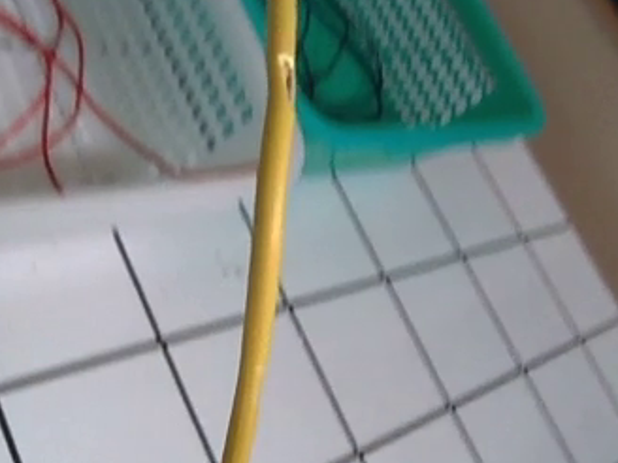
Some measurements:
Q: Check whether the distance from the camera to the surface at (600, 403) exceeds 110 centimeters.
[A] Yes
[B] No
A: B
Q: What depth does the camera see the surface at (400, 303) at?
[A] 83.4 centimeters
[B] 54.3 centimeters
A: B
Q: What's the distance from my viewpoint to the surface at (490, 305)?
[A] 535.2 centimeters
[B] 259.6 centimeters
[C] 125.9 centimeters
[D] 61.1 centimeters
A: D
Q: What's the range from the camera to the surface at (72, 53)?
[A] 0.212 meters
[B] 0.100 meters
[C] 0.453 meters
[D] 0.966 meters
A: C
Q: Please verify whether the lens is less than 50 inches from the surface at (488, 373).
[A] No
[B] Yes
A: B
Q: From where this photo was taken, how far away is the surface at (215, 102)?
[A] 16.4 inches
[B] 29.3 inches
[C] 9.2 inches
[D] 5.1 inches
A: A
